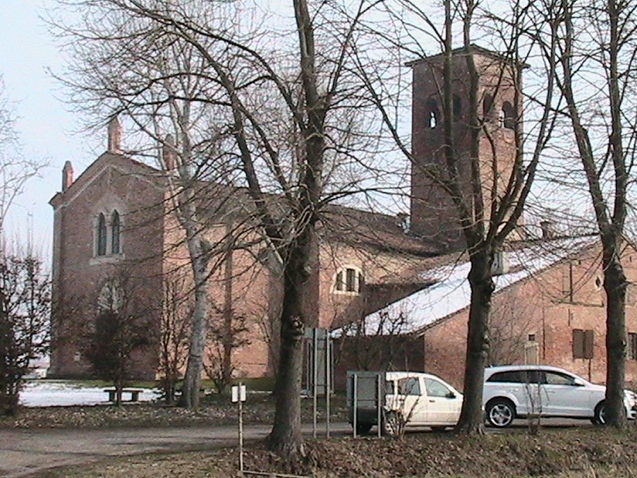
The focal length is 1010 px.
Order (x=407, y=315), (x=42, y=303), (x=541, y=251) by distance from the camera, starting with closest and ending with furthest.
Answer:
(x=541, y=251) → (x=42, y=303) → (x=407, y=315)

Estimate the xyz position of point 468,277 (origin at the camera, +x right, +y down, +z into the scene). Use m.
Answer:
(3.12, 0.79, 20.91)

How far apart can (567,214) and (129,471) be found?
9299 millimetres

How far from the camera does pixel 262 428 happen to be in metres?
26.1

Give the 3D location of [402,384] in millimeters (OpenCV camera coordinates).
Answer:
(1960, 3392, 23540)

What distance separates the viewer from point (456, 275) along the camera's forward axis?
152 feet

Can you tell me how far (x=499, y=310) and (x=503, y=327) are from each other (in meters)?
0.73

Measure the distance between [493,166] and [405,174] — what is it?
10.8ft

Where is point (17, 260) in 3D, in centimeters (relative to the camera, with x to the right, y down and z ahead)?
(-829, 60, 2798)

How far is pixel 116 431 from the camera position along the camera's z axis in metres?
24.5

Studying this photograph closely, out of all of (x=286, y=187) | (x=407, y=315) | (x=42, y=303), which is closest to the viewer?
(x=286, y=187)

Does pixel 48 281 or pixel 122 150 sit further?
pixel 48 281

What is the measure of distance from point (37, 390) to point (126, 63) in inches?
1075

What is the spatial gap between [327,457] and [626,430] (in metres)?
7.82

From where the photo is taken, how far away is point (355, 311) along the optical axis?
139 feet

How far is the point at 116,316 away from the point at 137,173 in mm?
13017

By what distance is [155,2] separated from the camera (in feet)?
59.1

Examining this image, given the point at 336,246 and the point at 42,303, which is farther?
the point at 42,303

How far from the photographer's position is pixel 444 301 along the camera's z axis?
42.6m

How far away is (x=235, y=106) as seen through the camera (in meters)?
17.1

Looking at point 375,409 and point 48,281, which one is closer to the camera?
point 375,409

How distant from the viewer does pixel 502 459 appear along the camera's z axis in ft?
62.0

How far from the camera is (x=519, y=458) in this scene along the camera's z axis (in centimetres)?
1906
